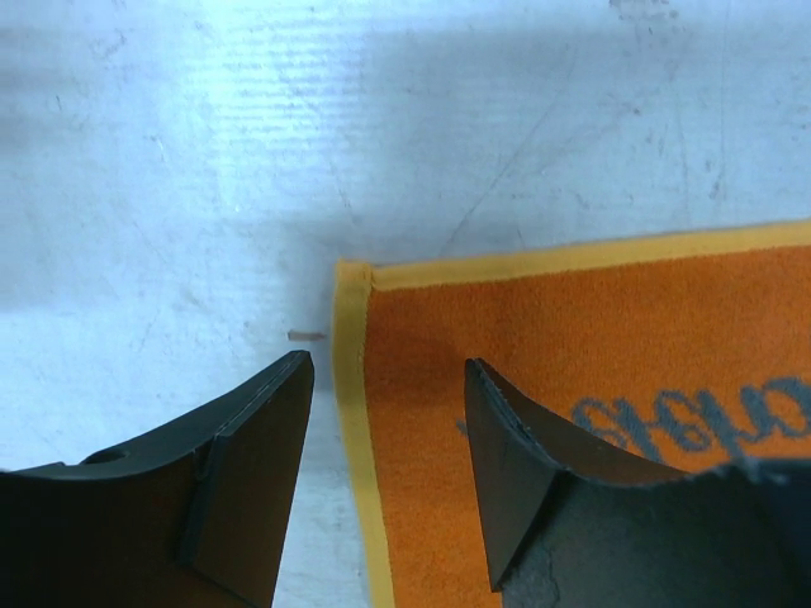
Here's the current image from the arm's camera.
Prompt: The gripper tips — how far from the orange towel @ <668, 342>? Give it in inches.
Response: 3.6

